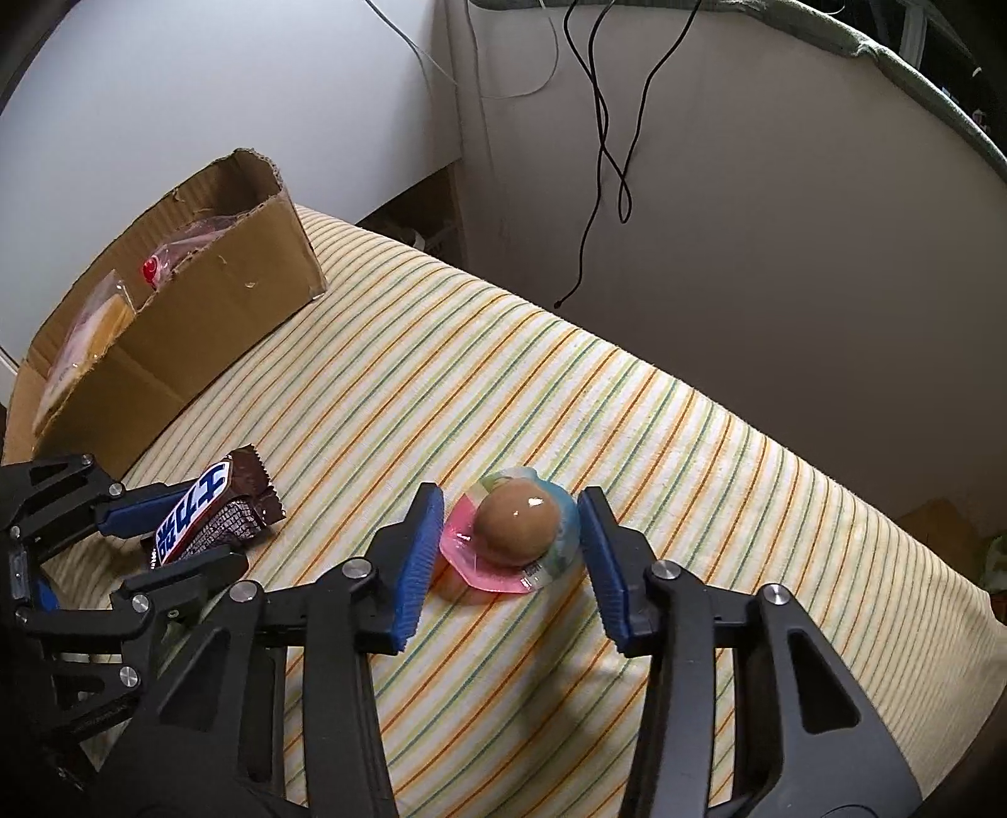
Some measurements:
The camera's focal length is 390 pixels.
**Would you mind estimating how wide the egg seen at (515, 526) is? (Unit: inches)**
I'd say 1.0in.

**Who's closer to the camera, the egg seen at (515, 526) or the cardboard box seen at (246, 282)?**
It's the egg.

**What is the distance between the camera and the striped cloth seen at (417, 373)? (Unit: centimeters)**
15.1cm.

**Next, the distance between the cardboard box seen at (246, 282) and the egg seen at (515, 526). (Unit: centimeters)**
My estimate is 15.2cm.

